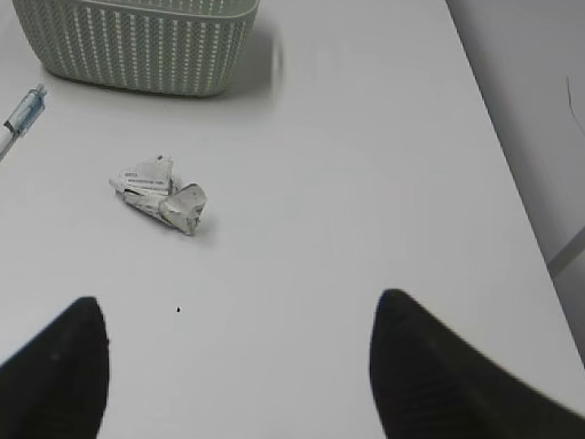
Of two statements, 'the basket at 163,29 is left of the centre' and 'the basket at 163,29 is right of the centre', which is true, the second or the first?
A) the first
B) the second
A
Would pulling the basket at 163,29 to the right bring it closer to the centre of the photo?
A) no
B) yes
B
